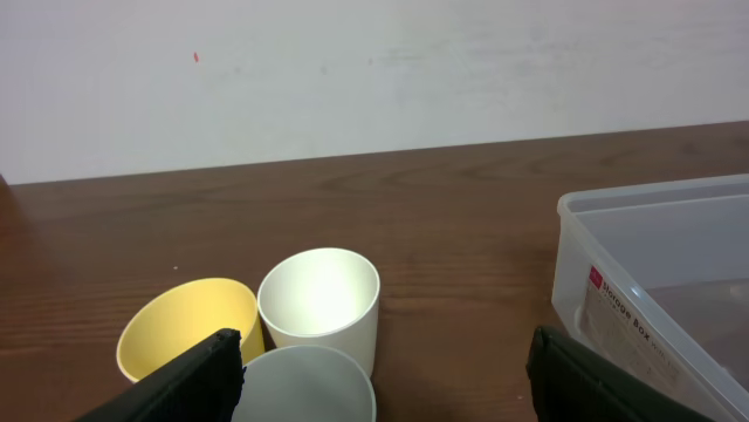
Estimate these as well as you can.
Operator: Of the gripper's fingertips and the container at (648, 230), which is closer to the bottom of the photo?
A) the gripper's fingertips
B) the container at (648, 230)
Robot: A) the gripper's fingertips
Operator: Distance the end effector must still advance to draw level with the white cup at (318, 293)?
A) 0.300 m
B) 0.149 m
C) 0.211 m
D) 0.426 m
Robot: B) 0.149 m
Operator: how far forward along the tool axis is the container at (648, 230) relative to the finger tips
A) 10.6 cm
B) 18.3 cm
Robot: B) 18.3 cm
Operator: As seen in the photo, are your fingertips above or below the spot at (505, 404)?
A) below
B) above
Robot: B) above
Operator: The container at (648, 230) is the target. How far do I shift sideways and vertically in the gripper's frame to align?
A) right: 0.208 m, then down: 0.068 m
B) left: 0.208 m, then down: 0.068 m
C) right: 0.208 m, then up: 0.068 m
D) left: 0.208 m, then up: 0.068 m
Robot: A) right: 0.208 m, then down: 0.068 m
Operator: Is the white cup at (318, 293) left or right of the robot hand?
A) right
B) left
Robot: B) left
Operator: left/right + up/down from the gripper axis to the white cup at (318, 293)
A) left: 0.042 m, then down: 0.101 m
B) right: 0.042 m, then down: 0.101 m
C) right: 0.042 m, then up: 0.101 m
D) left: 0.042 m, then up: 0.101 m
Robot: A) left: 0.042 m, then down: 0.101 m
